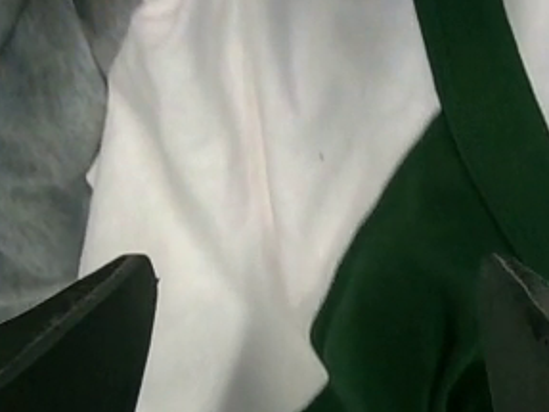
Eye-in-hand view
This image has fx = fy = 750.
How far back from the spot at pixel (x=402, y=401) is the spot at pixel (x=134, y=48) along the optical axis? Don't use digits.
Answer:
Thirty-nine millimetres.
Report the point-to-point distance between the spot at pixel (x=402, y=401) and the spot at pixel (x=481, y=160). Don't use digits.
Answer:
Sixty-six millimetres.
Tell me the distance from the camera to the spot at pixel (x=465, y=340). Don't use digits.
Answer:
One hundred eighty-two millimetres.
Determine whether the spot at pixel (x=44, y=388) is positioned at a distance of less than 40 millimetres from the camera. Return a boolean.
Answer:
False
